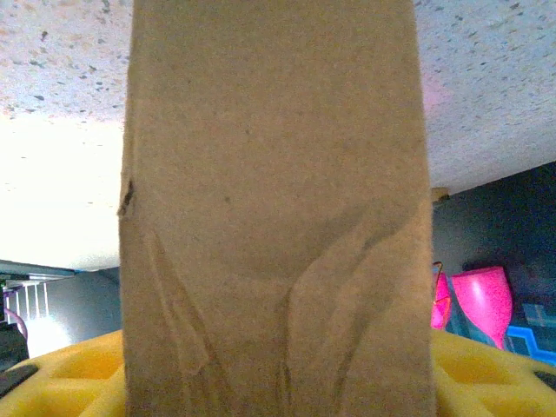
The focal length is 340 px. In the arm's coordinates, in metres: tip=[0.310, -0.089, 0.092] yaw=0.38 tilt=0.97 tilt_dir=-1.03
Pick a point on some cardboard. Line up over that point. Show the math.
Cardboard: pixel (274, 216)
Going straight down, the gripper lands at: (223, 58)
Error right in the picture ~ 0.006 m
Error up in the picture ~ 0.041 m (measured parallel to the ground, though from here the point appears below the landing spot)
Picture right, in the arm's axes = (cos(yaw), sin(yaw)) = (cos(0.38), sin(0.38)) = (0.929, 0.371)
Picture up, in the arm's axes = (-sin(yaw), cos(yaw)) = (-0.371, 0.929)
Move = error right * picture right + error up * picture up = 0.006 * (0.929, 0.371) + 0.041 * (-0.371, 0.929) = (-0.010, 0.040) m
New position = tip + move = (0.310, -0.089) + (-0.010, 0.040) = (0.300, -0.049) m
Length of the move = sqrt((-0.010)**2 + 0.040**2) = 0.041 m
Lined up before moving (within 0.02 m)? 0.041 >= 0.02, so no
